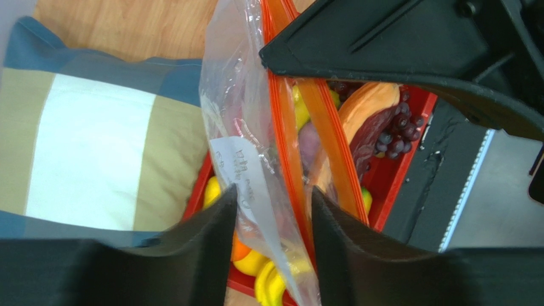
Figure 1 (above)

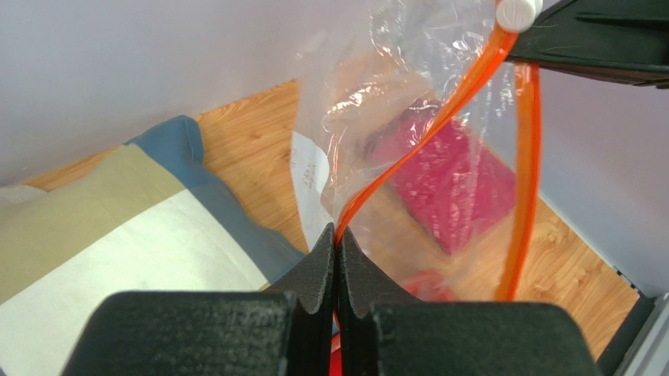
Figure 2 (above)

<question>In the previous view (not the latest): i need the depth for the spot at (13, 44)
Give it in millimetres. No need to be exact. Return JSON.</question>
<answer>{"value_mm": 421}</answer>
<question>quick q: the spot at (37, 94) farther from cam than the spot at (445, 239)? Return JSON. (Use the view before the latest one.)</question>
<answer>{"value": false}</answer>
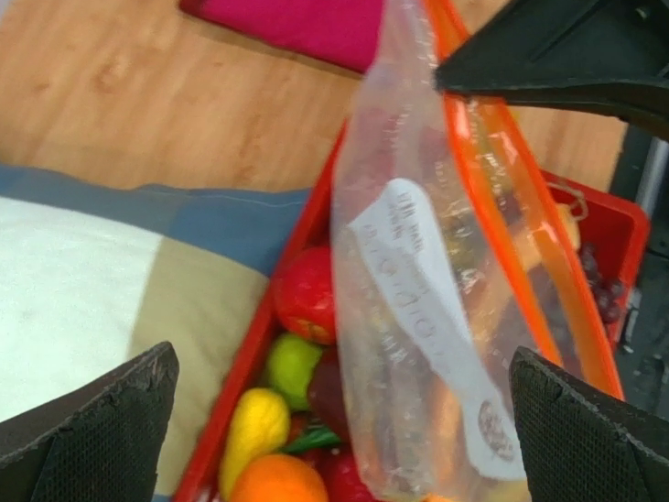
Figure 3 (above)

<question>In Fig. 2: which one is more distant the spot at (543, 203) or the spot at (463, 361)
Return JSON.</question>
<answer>{"value": "spot at (543, 203)"}</answer>
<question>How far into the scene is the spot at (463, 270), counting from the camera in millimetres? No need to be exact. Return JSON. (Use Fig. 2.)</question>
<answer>{"value_mm": 545}</answer>
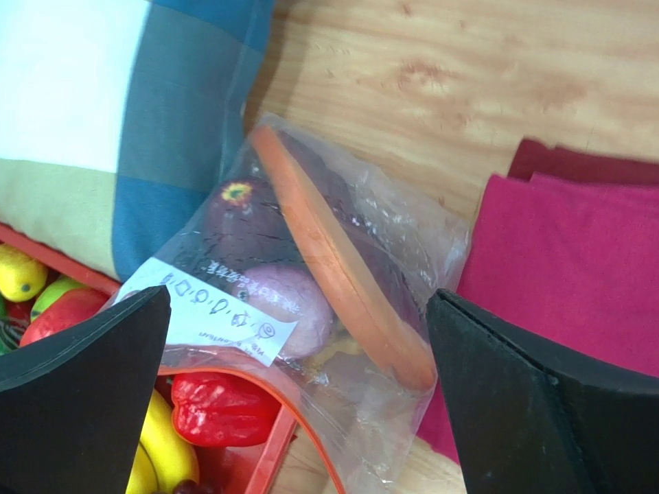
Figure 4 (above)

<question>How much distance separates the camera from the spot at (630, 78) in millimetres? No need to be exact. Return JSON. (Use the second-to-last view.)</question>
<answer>{"value_mm": 224}</answer>
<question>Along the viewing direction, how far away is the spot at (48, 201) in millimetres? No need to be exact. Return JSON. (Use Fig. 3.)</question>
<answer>{"value_mm": 486}</answer>
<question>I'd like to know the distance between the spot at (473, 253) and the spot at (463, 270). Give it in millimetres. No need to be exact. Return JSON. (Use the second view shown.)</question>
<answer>{"value_mm": 36}</answer>
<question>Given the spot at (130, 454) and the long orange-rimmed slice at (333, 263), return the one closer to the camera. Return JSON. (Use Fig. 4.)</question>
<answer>{"value": "spot at (130, 454)"}</answer>
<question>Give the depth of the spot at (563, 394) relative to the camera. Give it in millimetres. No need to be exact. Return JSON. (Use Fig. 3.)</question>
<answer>{"value_mm": 111}</answer>
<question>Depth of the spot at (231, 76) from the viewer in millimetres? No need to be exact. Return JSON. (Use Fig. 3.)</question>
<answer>{"value_mm": 670}</answer>
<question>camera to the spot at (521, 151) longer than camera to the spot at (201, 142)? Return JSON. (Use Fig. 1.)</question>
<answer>{"value": true}</answer>
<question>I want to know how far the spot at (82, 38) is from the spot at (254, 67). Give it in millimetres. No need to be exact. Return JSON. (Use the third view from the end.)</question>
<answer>{"value_mm": 254}</answer>
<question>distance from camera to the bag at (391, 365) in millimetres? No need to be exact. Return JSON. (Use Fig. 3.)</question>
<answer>{"value_mm": 289}</answer>
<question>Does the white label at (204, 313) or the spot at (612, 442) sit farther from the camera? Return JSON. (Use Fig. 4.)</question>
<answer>{"value": "white label at (204, 313)"}</answer>
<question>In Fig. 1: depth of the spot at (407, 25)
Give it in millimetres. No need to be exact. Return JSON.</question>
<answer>{"value_mm": 109}</answer>
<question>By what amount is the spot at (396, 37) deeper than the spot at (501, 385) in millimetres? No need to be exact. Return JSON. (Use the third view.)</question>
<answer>{"value_mm": 42}</answer>
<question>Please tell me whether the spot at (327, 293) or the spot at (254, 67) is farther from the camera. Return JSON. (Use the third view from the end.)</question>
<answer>{"value": "spot at (254, 67)"}</answer>
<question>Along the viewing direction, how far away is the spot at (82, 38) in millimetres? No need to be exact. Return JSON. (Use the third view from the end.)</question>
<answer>{"value_mm": 385}</answer>
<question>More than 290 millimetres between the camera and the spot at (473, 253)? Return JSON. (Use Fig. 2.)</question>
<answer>{"value": true}</answer>
